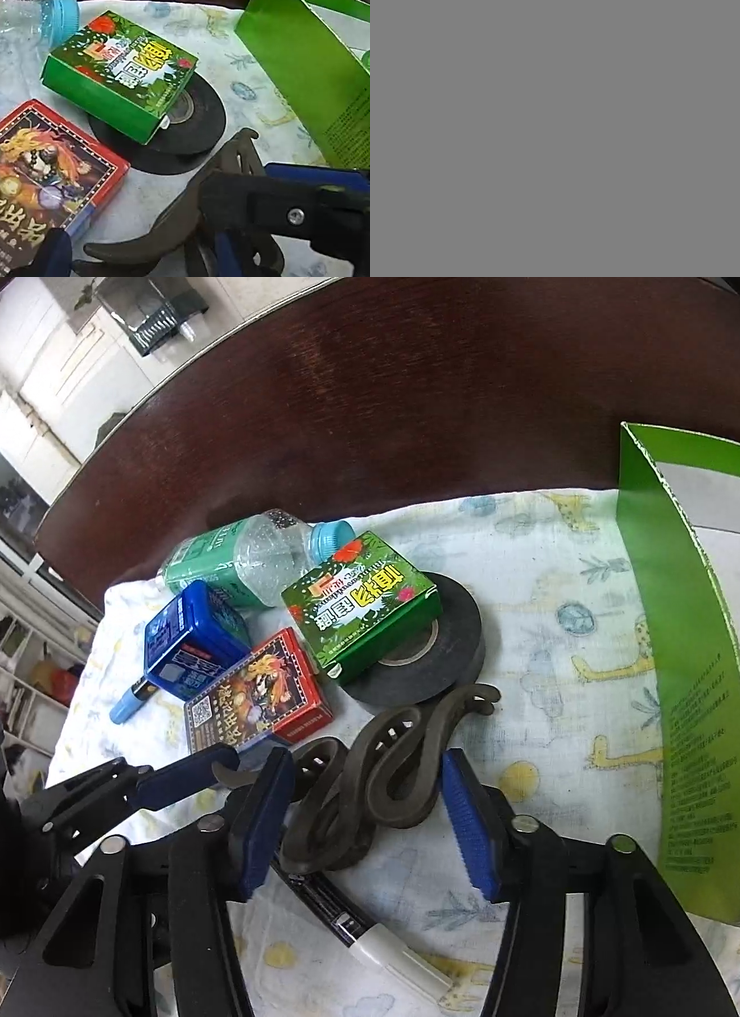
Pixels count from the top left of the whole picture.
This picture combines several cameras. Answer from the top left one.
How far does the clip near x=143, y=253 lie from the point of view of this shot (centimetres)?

Depth: 11.7cm.

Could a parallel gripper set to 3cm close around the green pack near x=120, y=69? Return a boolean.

false

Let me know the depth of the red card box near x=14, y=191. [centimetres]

Around 12.9cm.

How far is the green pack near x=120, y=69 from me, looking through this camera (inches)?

6.3in or so.

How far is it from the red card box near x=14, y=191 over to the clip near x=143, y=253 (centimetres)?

roughly 5.4cm

